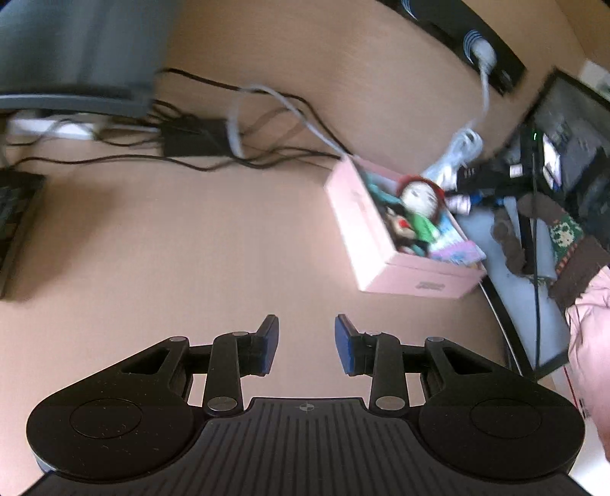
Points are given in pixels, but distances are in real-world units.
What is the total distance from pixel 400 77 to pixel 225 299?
17.66 inches

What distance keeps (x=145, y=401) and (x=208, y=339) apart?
173 mm

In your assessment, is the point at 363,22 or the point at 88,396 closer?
the point at 88,396

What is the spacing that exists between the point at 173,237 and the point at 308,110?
0.315 m

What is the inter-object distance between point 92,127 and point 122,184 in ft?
0.430

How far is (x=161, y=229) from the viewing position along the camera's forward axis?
269 mm

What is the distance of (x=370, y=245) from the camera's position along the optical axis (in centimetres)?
33.0

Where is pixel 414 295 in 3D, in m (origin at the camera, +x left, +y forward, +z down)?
(-0.146, 0.371, 0.053)

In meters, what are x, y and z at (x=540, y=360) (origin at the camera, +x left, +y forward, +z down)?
(-0.361, 0.307, 0.161)

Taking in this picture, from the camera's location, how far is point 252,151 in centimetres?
44.1

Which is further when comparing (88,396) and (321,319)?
(321,319)

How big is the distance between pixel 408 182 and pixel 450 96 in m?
0.220

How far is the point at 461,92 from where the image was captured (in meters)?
0.414

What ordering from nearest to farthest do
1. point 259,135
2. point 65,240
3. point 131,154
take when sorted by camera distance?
point 65,240 < point 131,154 < point 259,135

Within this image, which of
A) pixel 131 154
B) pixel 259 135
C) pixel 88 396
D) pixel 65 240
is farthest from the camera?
pixel 259 135

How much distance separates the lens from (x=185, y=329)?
0.703 feet

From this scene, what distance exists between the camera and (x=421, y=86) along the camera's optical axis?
1.354ft

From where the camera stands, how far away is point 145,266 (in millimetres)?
235

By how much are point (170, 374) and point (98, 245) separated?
0.232m

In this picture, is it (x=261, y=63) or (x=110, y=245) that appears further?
(x=261, y=63)

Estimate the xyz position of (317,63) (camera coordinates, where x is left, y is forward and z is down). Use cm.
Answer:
(-1.4, 38.3, -31.2)

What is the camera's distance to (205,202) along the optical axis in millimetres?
324

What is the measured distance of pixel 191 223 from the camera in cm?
29.3
